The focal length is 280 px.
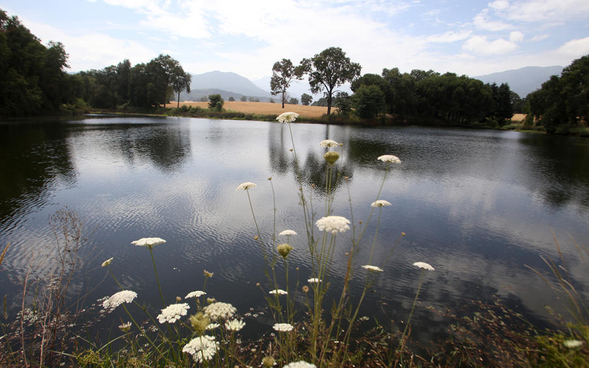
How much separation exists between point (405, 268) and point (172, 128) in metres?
31.5

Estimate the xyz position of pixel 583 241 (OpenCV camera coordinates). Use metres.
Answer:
(6.87, 1.38, 6.60)

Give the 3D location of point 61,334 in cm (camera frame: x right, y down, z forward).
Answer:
(-288, 186, 348)

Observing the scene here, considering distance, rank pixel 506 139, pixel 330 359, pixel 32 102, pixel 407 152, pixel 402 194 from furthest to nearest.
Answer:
pixel 32 102 → pixel 506 139 → pixel 407 152 → pixel 402 194 → pixel 330 359

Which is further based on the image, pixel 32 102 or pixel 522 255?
pixel 32 102

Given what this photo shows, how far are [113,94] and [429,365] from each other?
87439 mm

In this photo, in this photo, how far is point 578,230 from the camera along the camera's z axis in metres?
7.20

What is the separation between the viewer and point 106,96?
70926 millimetres

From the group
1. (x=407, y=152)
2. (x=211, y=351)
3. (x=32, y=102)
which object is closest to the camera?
(x=211, y=351)

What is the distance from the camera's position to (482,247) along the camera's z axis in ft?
20.4

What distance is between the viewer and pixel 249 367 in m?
2.27

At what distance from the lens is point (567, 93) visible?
3824 cm

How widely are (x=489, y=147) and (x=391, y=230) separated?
879 inches

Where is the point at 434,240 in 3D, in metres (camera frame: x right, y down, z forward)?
(3.25, 1.30, 6.48)

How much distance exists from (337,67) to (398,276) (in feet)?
169

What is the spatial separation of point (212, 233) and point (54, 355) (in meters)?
3.54

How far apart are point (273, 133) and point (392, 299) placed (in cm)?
2662

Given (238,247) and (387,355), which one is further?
(238,247)

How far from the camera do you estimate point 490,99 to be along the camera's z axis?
189 feet

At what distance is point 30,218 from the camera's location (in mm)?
6901

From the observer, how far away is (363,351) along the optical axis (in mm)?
3339

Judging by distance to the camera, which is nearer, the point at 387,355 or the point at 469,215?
the point at 387,355

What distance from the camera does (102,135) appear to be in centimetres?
2311
